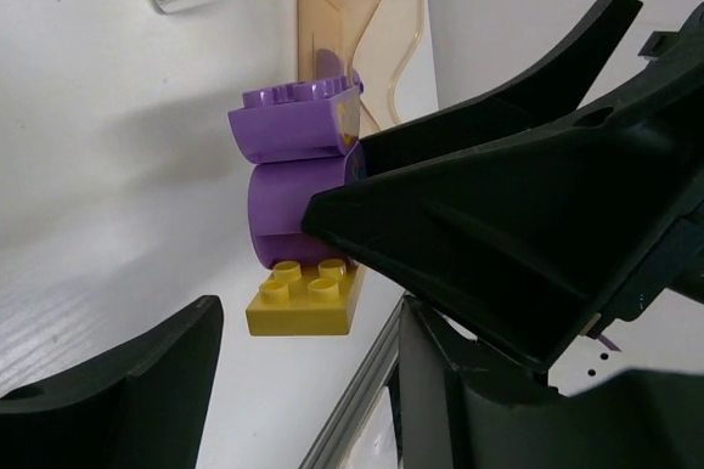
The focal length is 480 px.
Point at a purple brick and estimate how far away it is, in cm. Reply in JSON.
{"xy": [286, 119], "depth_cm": 14.2}
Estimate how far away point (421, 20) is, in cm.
34.9
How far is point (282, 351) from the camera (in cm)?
31.6
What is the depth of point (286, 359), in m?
0.319
